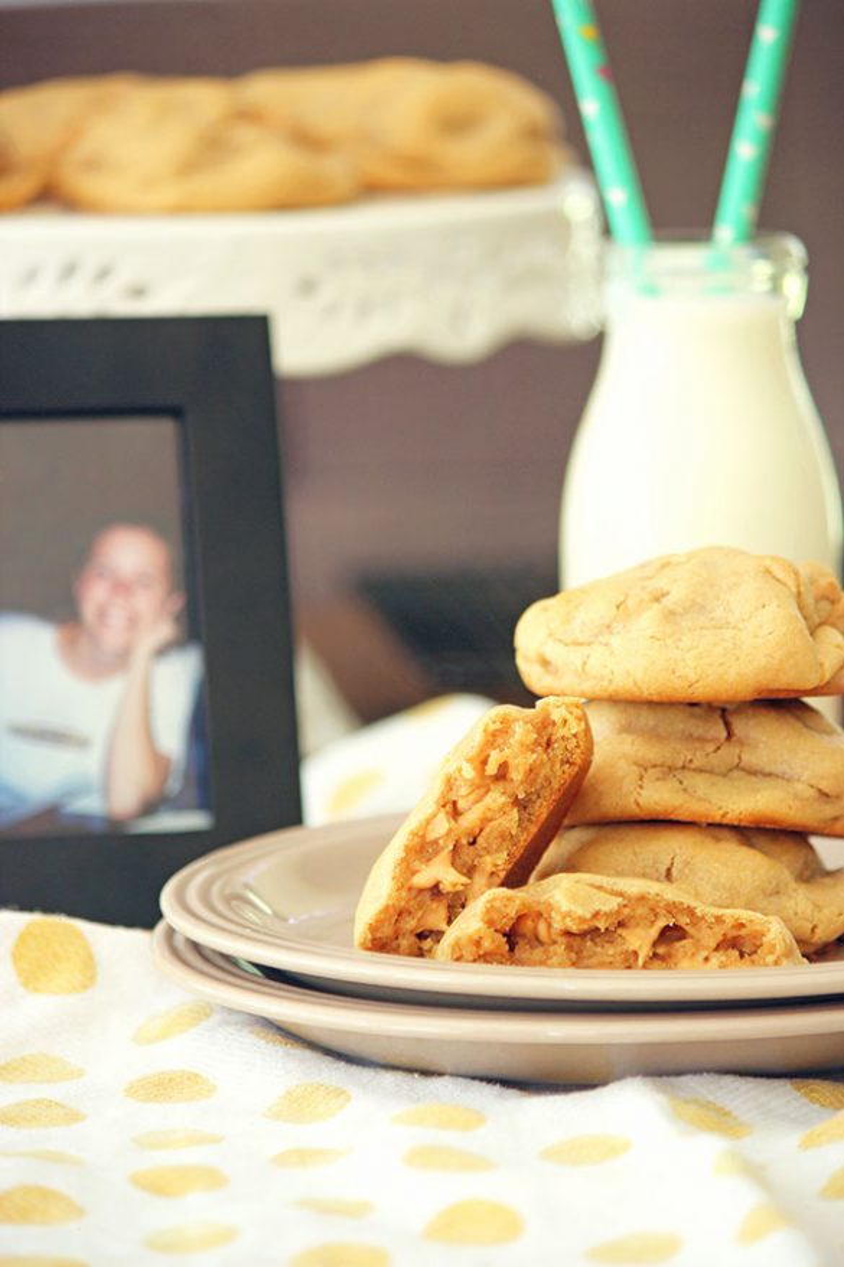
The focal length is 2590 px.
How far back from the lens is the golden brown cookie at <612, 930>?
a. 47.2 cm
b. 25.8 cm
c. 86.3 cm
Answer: a
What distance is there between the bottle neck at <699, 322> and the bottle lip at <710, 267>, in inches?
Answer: 0.8 in
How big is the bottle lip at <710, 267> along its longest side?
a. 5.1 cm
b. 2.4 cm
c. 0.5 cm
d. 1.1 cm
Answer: a
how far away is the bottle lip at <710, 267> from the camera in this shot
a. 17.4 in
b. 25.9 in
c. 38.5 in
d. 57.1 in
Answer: b
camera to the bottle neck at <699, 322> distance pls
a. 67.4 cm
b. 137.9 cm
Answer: a
